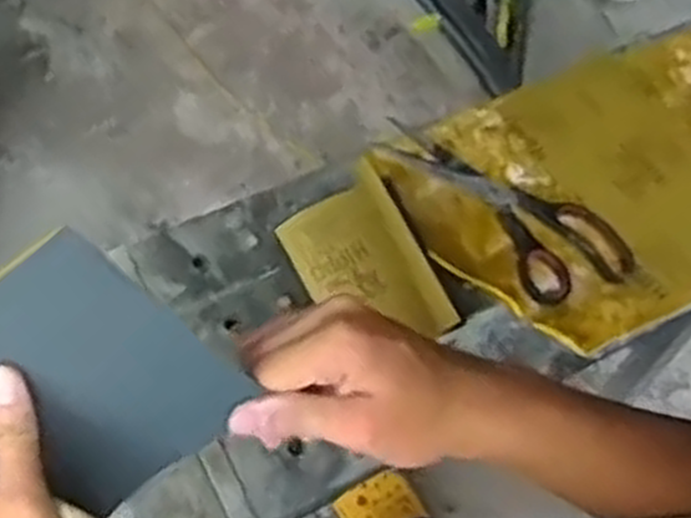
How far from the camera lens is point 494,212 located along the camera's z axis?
33.47 inches

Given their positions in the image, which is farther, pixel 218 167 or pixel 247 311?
pixel 218 167

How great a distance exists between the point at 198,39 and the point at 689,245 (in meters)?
1.008

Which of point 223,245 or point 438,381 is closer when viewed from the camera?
point 438,381

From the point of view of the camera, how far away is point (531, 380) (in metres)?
0.456

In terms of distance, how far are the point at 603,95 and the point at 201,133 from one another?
2.808 ft

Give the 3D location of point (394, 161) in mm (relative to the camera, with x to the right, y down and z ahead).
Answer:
(40, -86, 851)

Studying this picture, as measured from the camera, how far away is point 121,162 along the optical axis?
1.531 m

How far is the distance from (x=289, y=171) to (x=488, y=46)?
1.394 ft

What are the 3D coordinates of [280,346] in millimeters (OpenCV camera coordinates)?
(-29, 38, 421)

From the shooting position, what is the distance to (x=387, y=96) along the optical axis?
1.686m

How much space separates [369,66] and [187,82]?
1.042ft

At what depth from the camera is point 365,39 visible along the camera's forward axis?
1716mm

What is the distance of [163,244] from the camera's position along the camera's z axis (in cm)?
77.9

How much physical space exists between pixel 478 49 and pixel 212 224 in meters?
0.562

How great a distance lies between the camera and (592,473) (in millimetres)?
436

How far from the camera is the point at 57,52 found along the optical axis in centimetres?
159.5

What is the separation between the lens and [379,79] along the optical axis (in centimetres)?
168.6

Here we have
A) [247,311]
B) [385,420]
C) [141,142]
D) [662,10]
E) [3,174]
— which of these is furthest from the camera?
[662,10]

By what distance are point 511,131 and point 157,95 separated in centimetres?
88.0

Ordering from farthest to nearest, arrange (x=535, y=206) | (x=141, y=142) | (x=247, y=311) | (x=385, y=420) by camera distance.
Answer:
(x=141, y=142)
(x=535, y=206)
(x=247, y=311)
(x=385, y=420)

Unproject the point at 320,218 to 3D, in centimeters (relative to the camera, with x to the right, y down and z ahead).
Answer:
(-2.2, -3.3, 78.4)

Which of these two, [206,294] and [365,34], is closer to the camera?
[206,294]
